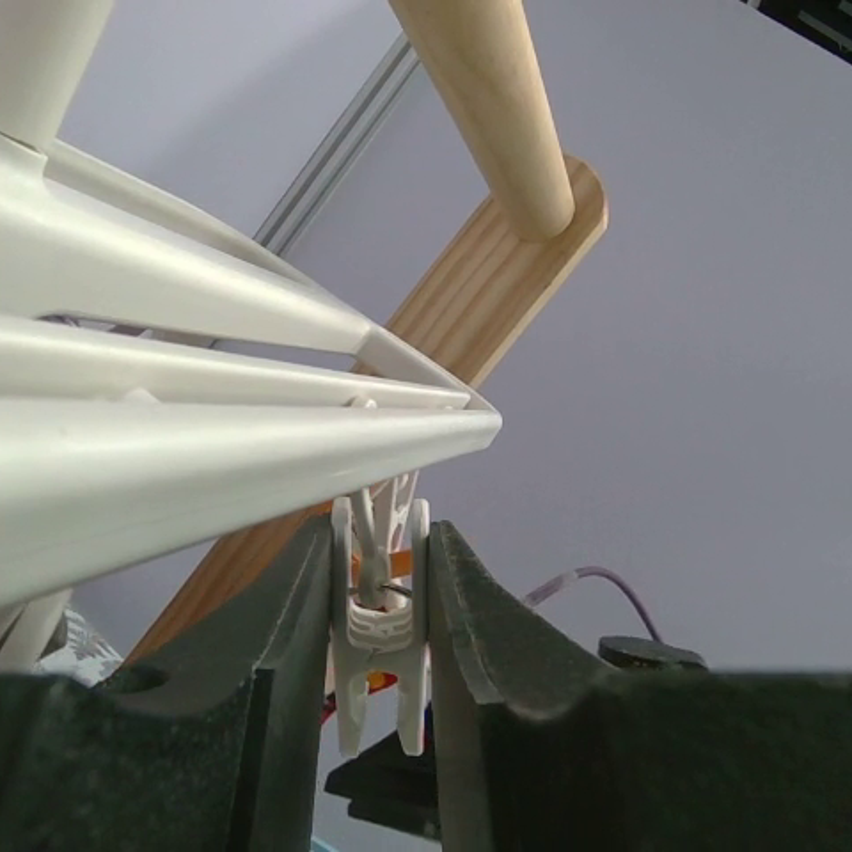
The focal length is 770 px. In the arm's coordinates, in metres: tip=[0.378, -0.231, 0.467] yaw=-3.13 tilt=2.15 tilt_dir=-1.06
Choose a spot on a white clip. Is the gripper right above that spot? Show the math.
White clip: pixel (375, 638)
Spot straight below the gripper: (381, 530)
Gap right in the image ≈ 0.008 m
Gap up in the image ≈ -0.018 m
Image right, in the arm's axes = (cos(yaw), sin(yaw)) = (cos(-3.13), sin(-3.13)) = (-1.000, -0.012)
Image up, in the arm's axes = (-sin(yaw), cos(yaw)) = (0.012, -1.000)
Move = gap right × image right + gap up × image up = 0.008 × (-1.000, -0.012) + (-0.018) × (0.012, -1.000) = (-0.008, 0.018) m
Target = tip + move = (0.378, -0.231) + (-0.008, 0.018) = (0.370, -0.213) m
Distance to move = √((-0.008)² + 0.018²) = 0.01970 m
Lined up (within 0.02 m)? 0.01970 < 0.02, so yes
